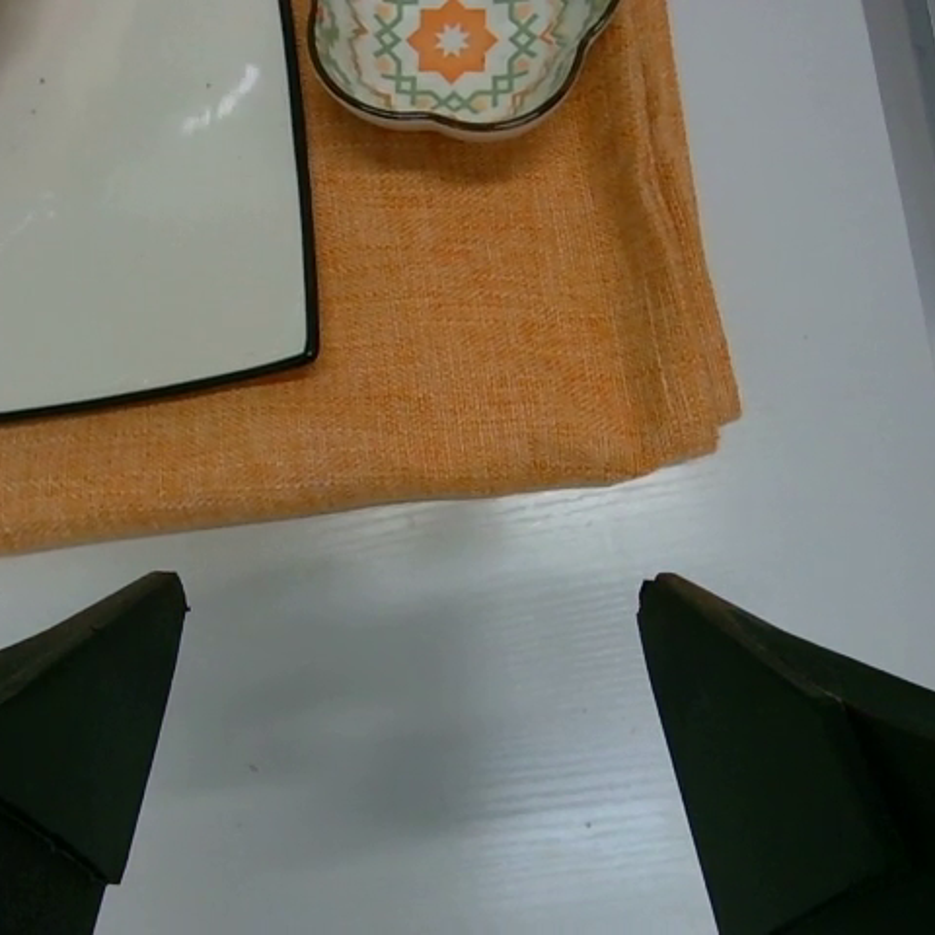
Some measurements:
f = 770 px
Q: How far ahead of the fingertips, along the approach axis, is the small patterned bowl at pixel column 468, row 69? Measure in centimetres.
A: Close to 19.2 centimetres.
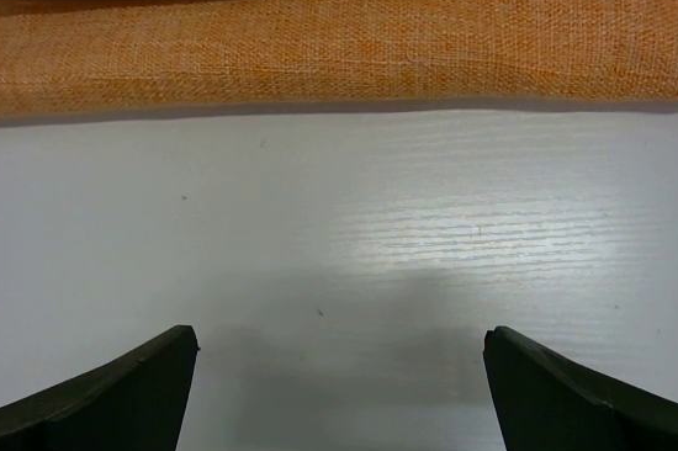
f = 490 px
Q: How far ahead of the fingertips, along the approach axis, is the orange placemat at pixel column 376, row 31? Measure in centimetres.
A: Close to 9.9 centimetres.
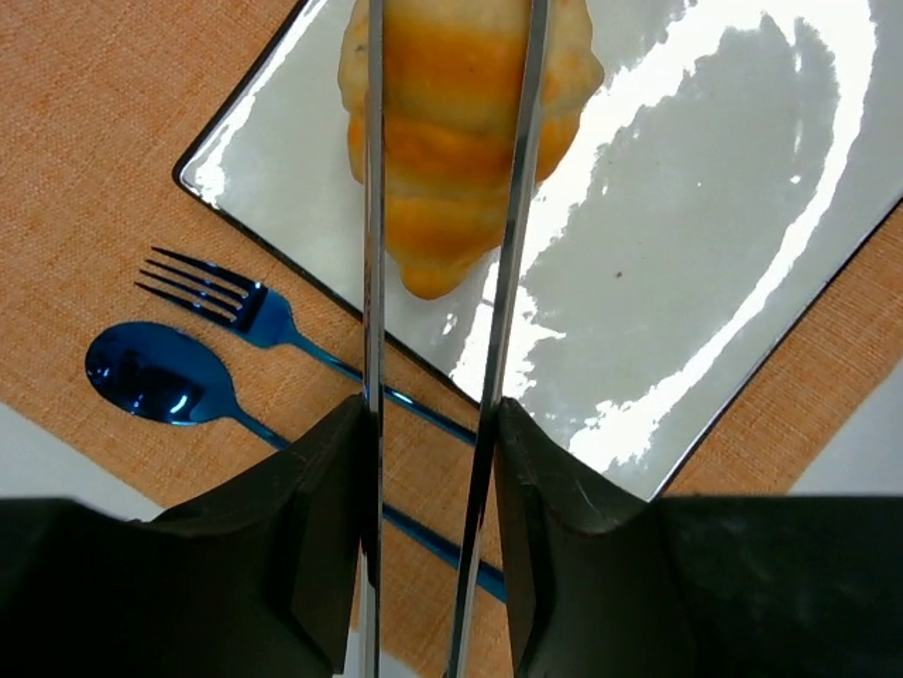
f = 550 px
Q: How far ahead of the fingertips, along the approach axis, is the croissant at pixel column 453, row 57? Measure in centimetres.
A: Close to 4.4 centimetres.
